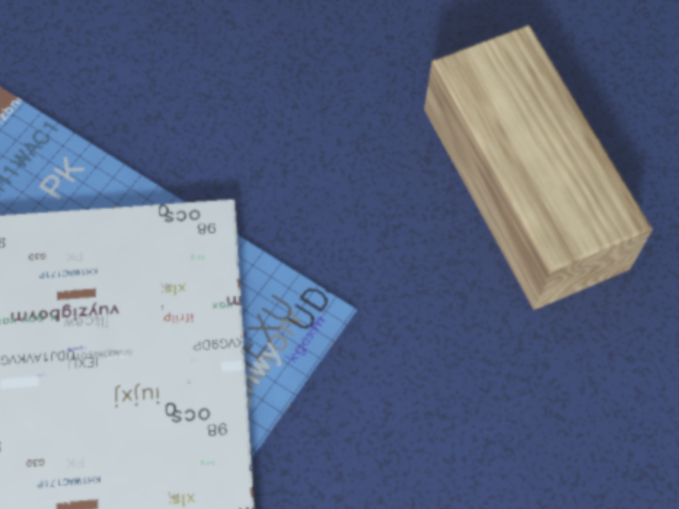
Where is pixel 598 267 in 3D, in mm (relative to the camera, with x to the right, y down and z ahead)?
(117, 6, 586)

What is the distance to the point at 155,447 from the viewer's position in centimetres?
55.7

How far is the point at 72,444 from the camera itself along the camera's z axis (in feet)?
1.825

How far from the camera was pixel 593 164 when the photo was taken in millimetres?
582

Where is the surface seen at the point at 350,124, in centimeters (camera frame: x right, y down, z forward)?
(0.5, -6.4, 64.1)

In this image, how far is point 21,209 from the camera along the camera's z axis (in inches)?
24.16

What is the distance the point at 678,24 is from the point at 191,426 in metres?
0.327

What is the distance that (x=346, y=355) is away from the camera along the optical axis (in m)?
0.591

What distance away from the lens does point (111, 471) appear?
55.2 centimetres

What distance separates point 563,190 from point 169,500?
0.714 feet

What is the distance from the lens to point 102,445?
1.825ft

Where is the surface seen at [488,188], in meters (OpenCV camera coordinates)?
(0.069, -0.030, 0.596)

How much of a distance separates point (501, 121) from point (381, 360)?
12.2cm

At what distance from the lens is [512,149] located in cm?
58.4

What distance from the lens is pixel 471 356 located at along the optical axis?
0.592 m
